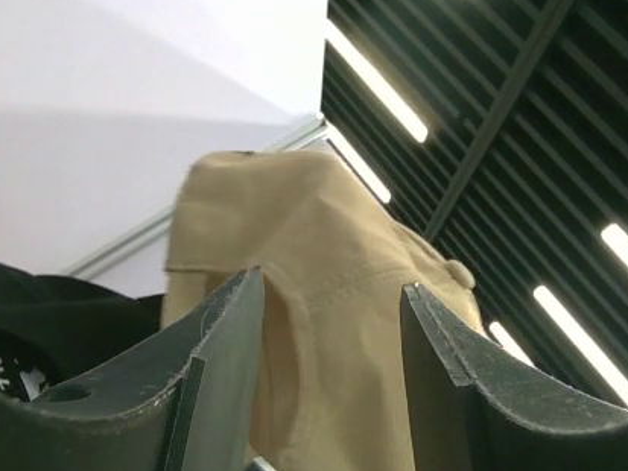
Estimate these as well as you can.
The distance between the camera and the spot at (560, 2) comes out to 1692 millimetres.
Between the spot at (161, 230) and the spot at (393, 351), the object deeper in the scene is the spot at (161, 230).
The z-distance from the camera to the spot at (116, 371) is 87 millimetres.
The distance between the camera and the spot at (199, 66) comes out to 741 millimetres.
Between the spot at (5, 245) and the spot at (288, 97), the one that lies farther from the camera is the spot at (288, 97).
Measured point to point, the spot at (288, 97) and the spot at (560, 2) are 1172 millimetres apart.
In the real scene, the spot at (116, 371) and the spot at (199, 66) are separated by 704 millimetres, point to point.
